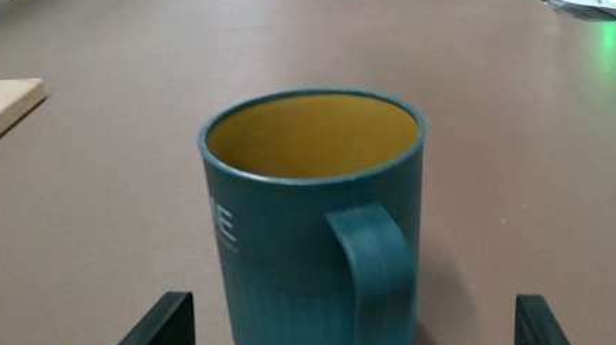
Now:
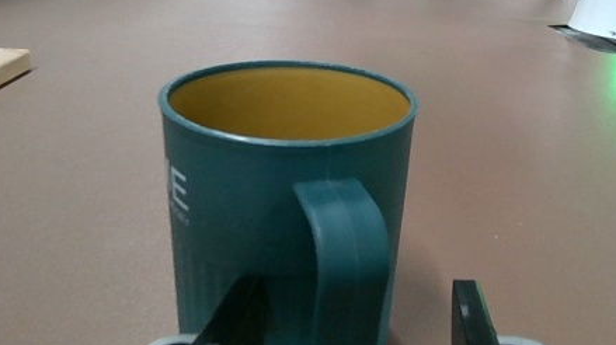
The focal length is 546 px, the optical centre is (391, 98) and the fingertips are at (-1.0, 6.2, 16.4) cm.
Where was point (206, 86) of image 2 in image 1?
[236, 122]
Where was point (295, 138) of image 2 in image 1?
[322, 174]
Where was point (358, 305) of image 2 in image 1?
[390, 312]
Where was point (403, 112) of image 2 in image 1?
[413, 136]
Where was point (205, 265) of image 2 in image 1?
[256, 286]
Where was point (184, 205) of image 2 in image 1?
[231, 236]
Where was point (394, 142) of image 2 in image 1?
[409, 166]
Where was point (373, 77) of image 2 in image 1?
[383, 99]
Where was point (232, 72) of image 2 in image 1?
[256, 106]
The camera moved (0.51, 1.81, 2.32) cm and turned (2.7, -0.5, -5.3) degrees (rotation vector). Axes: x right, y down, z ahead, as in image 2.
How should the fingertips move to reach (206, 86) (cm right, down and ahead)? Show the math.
Same point in image 1: (236, 122)
Lens distortion: small
Without the rotation = (236, 122) rotated by (-2.7, 0.5, 5.3) degrees = (238, 133)
Parallax in y = 133 - 86 = 47 px
Pixels from centre = 133 - 98 = 35 px
Depth = (focal length * move down - pixels from centre * move ahead) / parallax = (546 * 1.81 - 35 * 2.32) / 47 = (988.26 - 81.2) / 47 = 907.06 / 47 = 19.3 cm
Right of the camera = (x - centre x) * depth / focal length = (206 - 391) * 19.3 / 546 = -6.5 cm
Down from the camera = (y - centre y) * depth / focal length = (86 - 98) * 19.3 / 546 = -0.4 cm
From the fingertips = (right, down, depth) - fingertips = (-6.5, -0.4, 19.3) - (-1.0, 6.2, 16.4) = (-5.5, -6.6, 2.9) cm
Between the fingers? no
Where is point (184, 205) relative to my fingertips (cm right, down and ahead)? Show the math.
Same point in image 1: (231, 236)
Lens distortion: small
Without the rotation = (231, 236) rotated by (-2.7, 0.5, 5.3) degrees = (221, 248)
Parallax in y = 248 - 205 = 43 px
Pixels from centre = 248 - 98 = 150 px
Depth = (focal length * move down - pixels from centre * move ahead) / parallax = (546 * 1.81 - 150 * 2.32) / 43 = (988.26 - 348) / 43 = 640.26 / 43 = 14.9 cm
Right of the camera = (x - centre x) * depth / focal length = (184 - 391) * 14.9 / 546 = -5.6 cm
Down from the camera = (y - centre y) * depth / focal length = (205 - 98) * 14.9 / 546 = 2.9 cm
From the fingertips = (right, down, depth) - fingertips = (-5.6, 2.9, 14.9) - (-1.0, 6.2, 16.4) = (-4.6, -3.3, -1.5) cm
Between the fingers? no
